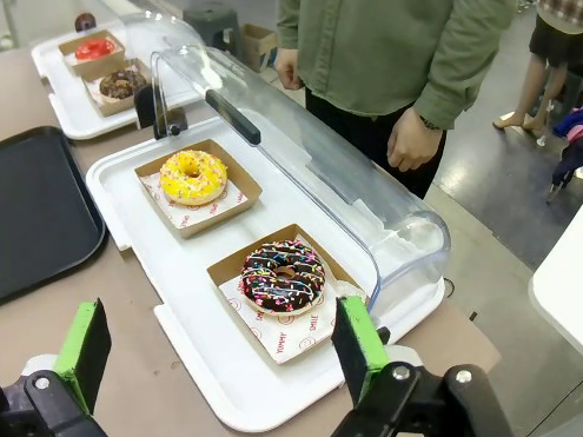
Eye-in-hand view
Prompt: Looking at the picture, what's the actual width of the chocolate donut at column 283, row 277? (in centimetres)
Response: 9.2 centimeters

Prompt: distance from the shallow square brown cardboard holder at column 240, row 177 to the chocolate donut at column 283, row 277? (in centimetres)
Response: 18.5 centimeters

